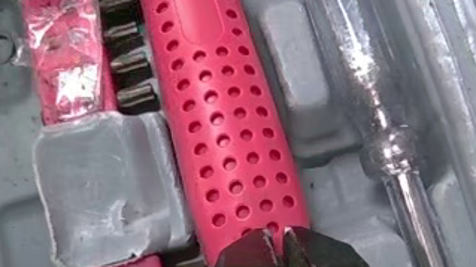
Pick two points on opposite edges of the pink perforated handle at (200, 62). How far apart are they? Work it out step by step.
Real span ≈ 2.1 cm
Edge pixels: (157, 75), (253, 48)
Span in pixels = √((253 - 157)² + (75 - 48)²) = 100 px
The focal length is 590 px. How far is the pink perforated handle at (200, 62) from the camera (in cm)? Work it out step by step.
Distance from the camera = focal length · real span / span in pixels = 590 · 2.1 / 100 = 12.4 cm
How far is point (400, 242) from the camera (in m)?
0.112
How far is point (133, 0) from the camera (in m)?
0.130
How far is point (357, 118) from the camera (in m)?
0.118
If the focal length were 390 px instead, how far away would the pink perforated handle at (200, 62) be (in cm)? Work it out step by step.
Distance from the camera = focal length · real span / span in pixels = 390 · 2.1 / 100 = 8.2 cm
